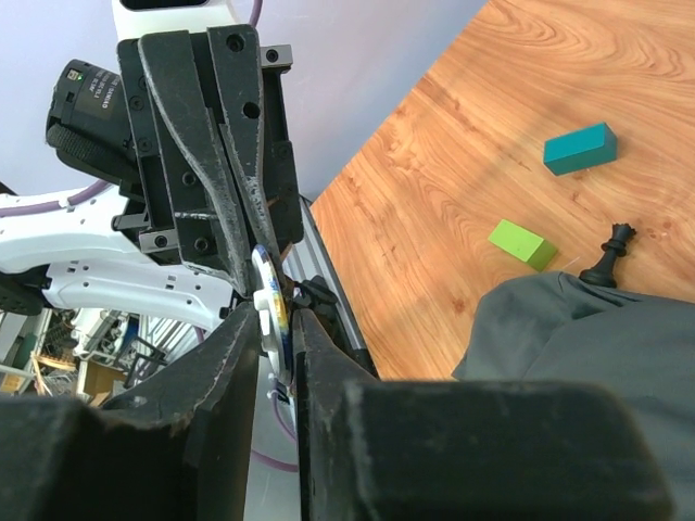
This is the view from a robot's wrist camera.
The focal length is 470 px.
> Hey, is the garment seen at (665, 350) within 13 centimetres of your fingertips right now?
Nope
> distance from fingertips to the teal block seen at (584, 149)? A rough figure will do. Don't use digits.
Thirty-seven centimetres
